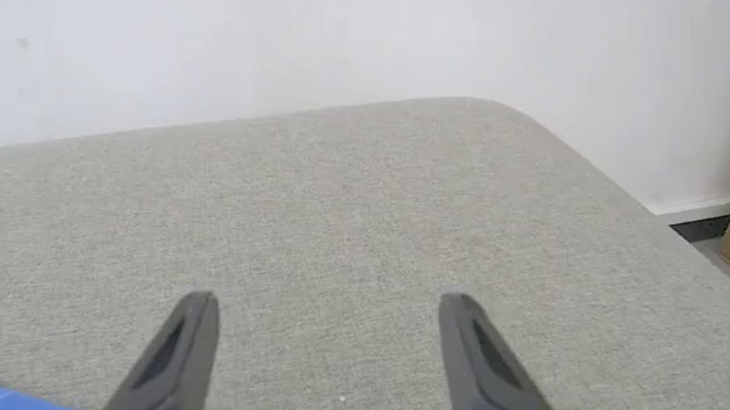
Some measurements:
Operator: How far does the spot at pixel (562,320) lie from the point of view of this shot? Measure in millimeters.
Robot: 292 mm
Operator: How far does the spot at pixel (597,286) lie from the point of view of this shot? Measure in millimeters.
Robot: 318 mm
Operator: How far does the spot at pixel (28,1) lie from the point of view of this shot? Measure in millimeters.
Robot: 530 mm
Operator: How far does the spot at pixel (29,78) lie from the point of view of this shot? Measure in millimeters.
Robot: 566 mm
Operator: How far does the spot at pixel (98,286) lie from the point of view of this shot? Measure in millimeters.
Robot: 290 mm
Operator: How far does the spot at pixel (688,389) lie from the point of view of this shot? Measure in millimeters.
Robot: 262 mm
